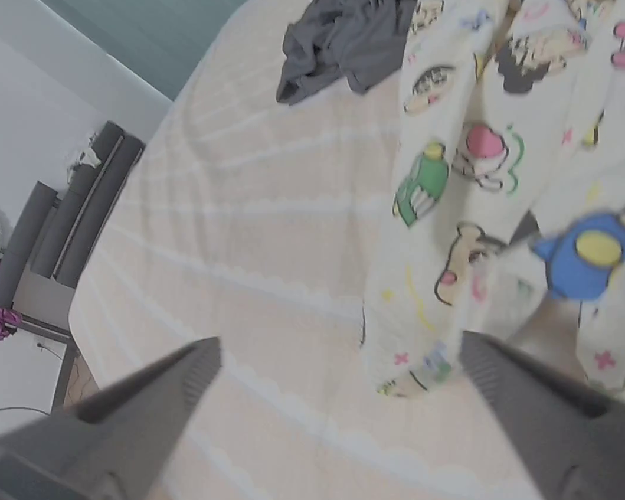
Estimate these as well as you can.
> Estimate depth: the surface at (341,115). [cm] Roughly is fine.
29 centimetres.
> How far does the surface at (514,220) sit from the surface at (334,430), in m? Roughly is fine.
0.16 metres.
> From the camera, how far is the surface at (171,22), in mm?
1474 millimetres.
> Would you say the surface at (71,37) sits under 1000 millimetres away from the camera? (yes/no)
No.
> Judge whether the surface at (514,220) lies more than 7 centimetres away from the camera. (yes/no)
Yes.
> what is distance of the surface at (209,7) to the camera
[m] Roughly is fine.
1.33 metres.
